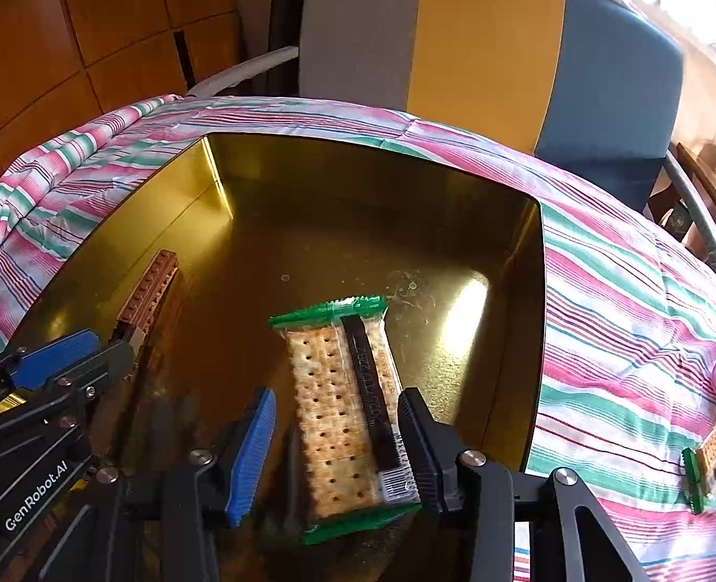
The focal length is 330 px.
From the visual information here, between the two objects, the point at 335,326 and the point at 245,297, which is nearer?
the point at 335,326

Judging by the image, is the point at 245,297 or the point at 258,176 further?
the point at 258,176

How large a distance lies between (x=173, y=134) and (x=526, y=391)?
499 millimetres

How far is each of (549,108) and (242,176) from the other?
0.782 m

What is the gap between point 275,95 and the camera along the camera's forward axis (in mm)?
995

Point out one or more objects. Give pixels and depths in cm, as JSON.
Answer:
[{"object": "green-edged cracker pack", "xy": [342, 414], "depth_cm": 12.6}, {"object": "gold tin", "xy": [362, 171], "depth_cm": 22.3}]

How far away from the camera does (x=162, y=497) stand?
2.23 inches

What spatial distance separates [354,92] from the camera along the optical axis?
0.845m

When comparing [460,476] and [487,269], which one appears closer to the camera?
[460,476]

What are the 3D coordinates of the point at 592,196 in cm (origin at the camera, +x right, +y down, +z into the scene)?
(26.3, -10.8, 28.2)

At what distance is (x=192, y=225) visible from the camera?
0.240 metres

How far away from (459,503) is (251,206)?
0.820 ft

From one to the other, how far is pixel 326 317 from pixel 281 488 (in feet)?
0.286

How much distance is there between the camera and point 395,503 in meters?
0.105

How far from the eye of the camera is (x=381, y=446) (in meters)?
0.118

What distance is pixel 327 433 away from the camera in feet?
0.395

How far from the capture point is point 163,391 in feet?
0.514

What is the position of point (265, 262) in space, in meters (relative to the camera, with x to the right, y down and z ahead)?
(-0.062, -0.020, 0.214)
